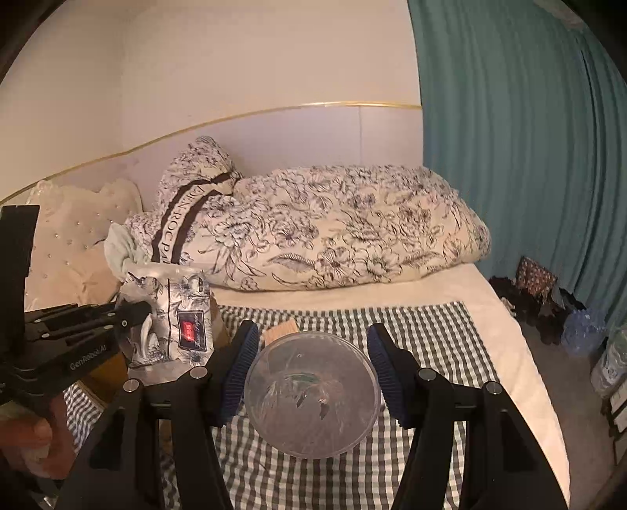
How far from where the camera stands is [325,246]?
0.636m

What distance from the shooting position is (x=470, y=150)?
1053mm

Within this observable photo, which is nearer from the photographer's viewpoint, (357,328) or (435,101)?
(357,328)

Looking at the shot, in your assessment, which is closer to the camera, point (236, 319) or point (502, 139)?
point (236, 319)

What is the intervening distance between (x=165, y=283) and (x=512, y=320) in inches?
26.70

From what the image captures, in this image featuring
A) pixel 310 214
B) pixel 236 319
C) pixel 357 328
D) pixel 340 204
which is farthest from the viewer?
pixel 340 204

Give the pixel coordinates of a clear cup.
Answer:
(314,396)

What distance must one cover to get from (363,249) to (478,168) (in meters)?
1.082

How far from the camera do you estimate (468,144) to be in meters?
1.039

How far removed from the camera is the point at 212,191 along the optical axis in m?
0.770

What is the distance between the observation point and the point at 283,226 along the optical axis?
2.159 feet

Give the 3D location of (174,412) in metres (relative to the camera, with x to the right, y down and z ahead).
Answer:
(-0.038, 0.040, 0.049)

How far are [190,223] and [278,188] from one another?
306 mm

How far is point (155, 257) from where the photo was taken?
0.654m

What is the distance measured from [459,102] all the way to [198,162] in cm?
137.7

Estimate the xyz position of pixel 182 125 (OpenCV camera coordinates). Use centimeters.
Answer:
(-84.2, -88.4, 120.3)

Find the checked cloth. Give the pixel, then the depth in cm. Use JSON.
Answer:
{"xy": [431, 330], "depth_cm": 46.2}

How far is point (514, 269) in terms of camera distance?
4.522 ft

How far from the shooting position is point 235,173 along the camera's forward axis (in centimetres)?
107.8
